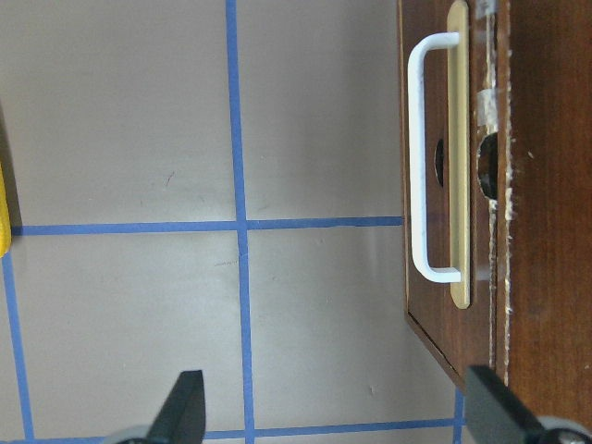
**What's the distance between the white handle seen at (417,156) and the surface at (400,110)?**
15.6cm

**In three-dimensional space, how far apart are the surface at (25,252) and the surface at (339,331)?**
34.0cm

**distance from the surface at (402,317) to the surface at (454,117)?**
25.4cm

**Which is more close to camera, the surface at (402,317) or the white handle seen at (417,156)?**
the white handle seen at (417,156)

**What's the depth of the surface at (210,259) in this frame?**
45.1cm

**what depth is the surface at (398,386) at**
48.6cm

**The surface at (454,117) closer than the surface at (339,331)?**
yes

